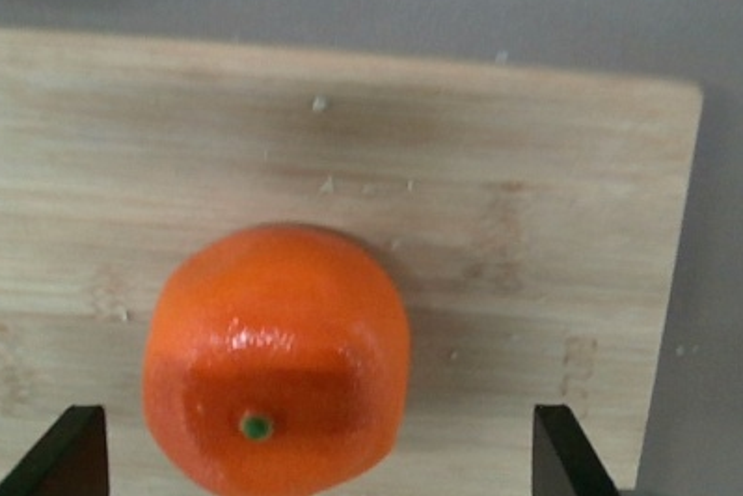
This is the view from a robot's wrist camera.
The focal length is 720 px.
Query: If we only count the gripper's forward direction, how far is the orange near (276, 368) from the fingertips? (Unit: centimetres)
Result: approx. 1.0 centimetres
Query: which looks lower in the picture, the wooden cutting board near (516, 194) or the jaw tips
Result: the jaw tips
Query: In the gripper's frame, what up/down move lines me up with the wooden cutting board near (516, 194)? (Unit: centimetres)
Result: up by 4.3 centimetres
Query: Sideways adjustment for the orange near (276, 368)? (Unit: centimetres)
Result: left by 1.2 centimetres
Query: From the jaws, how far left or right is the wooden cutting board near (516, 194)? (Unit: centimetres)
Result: right by 5.6 centimetres
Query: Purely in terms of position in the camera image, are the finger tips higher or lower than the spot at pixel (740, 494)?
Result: higher
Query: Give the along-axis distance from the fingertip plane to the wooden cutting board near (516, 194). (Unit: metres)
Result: approx. 0.062 metres
